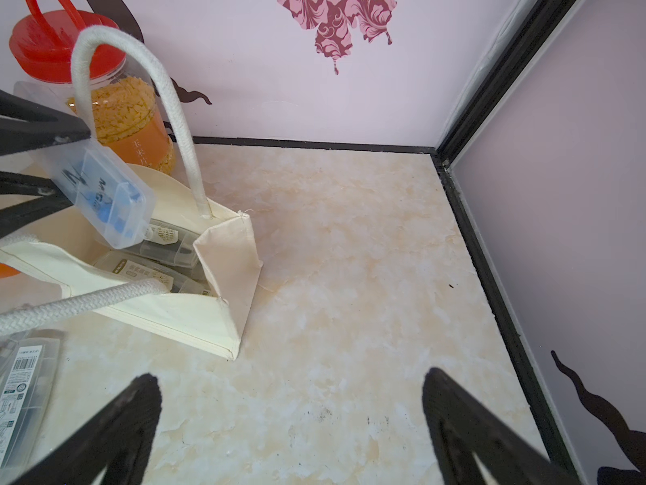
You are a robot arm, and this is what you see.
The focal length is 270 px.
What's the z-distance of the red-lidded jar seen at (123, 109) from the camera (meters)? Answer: The depth is 0.311 meters.
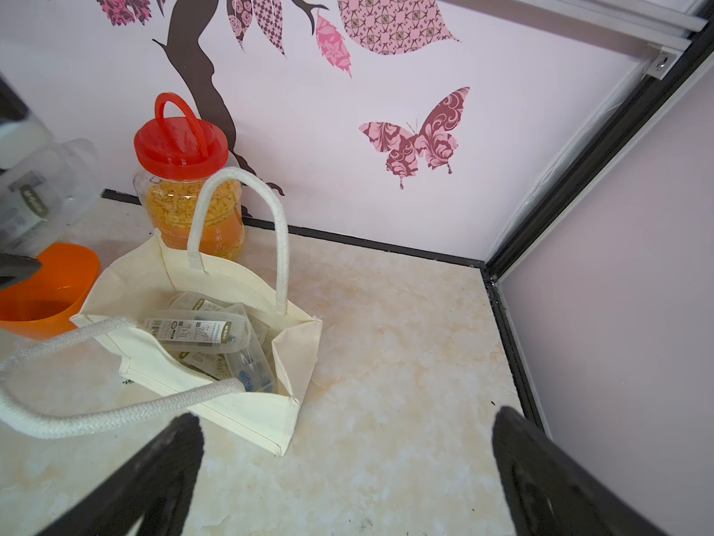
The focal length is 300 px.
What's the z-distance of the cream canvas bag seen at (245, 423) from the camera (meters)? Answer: The depth is 0.358 meters.
